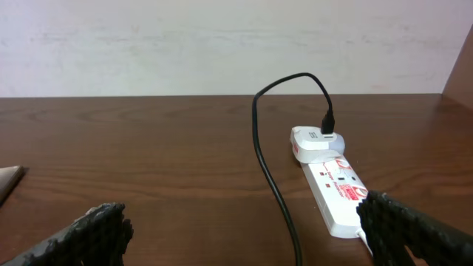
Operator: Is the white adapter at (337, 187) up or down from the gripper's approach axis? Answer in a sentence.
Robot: Go down.
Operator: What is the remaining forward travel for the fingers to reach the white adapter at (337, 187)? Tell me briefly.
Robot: 17.6 cm along the approach axis.
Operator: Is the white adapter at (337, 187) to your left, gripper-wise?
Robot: no
